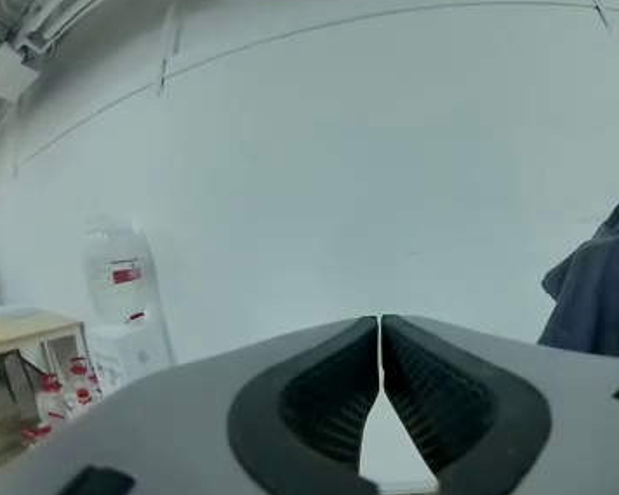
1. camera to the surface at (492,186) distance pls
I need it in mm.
796 millimeters
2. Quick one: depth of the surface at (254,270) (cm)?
114.2 centimeters
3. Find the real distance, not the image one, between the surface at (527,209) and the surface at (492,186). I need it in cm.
16.7 centimeters
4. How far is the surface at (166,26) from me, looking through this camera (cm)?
125.9 centimeters
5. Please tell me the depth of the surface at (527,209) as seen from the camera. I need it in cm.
75.9 centimeters
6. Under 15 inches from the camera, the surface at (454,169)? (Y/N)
N
